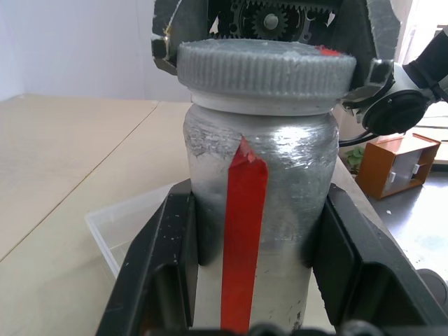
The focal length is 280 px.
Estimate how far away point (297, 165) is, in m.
0.06
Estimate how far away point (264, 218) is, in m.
0.07
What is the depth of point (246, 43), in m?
0.07
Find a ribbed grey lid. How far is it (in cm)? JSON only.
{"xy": [234, 66], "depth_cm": 5.7}
